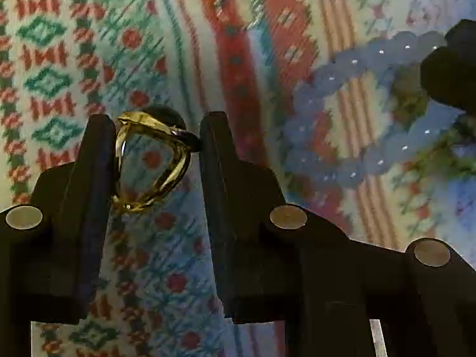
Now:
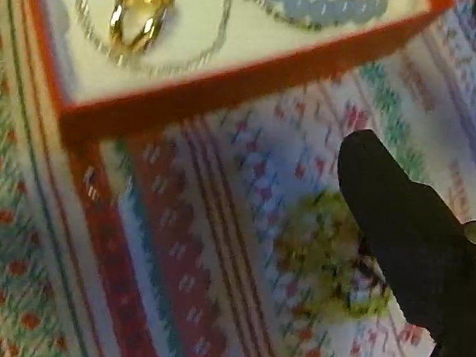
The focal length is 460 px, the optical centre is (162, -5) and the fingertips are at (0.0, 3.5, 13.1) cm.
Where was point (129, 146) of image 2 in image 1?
out of view
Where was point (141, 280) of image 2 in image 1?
[265, 120]
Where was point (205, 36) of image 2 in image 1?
out of view
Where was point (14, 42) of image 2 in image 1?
out of view
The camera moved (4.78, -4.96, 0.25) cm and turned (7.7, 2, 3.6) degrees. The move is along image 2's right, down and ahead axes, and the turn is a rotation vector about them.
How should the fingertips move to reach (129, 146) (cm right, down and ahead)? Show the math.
Match in image 1: out of view, so can't triangulate
Depth by eye ~ 18.8 cm
Right of the camera ~ -1.4 cm
Down from the camera ~ 6.4 cm
From the fingertips = (right, down, depth) - fingertips = (-1.4, 6.4, 18.8) - (0.0, 3.5, 13.1) = (-1.4, 2.9, 5.7) cm
Between the fingers? no
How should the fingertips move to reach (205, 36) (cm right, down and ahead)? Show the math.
Match in image 1: out of view, so can't triangulate
Depth by eye ~ 17.9 cm
Right of the camera = (x - centre x) * depth / focal length = (205 - 162) * 17.9 / 460 = 1.7 cm
Down from the camera = (y - centre y) * depth / focal length = (36 - (-5)) * 17.9 / 460 = 1.6 cm
From the fingertips = (right, down, depth) - fingertips = (1.7, 1.6, 17.9) - (0.0, 3.5, 13.1) = (1.7, -1.9, 4.8) cm
Between the fingers? no
